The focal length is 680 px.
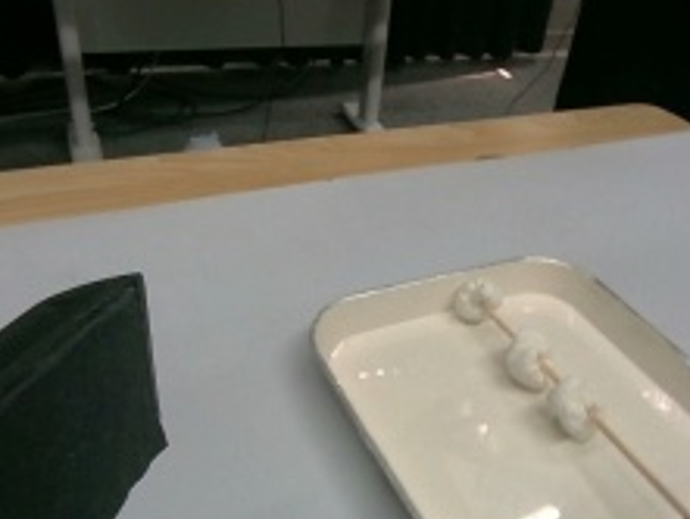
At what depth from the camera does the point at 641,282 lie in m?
0.36

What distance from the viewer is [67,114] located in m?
1.82

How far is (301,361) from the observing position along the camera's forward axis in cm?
29.4

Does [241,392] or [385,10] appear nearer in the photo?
[241,392]

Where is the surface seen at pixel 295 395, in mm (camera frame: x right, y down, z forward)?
(-20, 55, 277)

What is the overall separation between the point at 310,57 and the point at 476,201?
73.99 inches

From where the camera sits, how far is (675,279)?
364 mm

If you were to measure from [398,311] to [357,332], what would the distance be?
2.3 cm

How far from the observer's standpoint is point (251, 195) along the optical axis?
40.4 centimetres

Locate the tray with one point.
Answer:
[382,433]

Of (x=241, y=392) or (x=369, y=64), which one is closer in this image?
(x=241, y=392)

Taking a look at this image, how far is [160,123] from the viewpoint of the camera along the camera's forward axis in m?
1.84

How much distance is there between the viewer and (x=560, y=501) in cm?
23.9

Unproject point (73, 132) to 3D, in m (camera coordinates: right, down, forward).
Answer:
(-0.641, -0.300, 1.689)

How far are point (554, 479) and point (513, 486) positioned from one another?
0.02 m

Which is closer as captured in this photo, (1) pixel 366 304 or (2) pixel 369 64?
(1) pixel 366 304

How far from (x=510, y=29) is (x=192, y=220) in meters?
2.29

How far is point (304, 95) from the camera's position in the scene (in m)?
2.07

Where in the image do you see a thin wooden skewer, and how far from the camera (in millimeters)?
(644, 470), 235 millimeters
